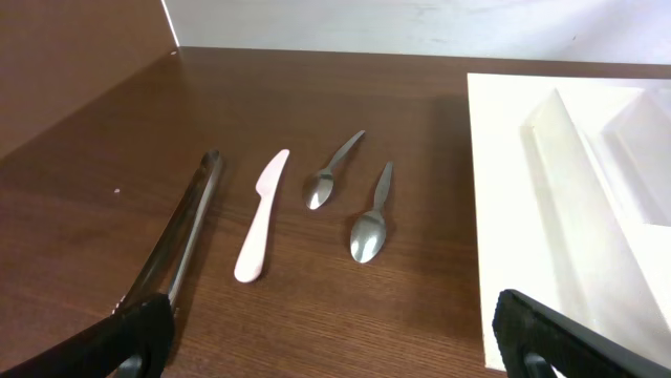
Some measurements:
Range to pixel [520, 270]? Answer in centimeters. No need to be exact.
25 cm
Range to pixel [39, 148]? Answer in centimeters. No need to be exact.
43 cm
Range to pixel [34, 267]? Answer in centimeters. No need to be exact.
29 cm
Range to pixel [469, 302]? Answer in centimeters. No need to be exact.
24 cm
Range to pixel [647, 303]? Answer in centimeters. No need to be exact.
18 cm
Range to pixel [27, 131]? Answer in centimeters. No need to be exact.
44 cm
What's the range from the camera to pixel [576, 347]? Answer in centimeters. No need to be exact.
6 cm
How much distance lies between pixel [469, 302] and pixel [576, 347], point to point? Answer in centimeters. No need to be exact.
19 cm
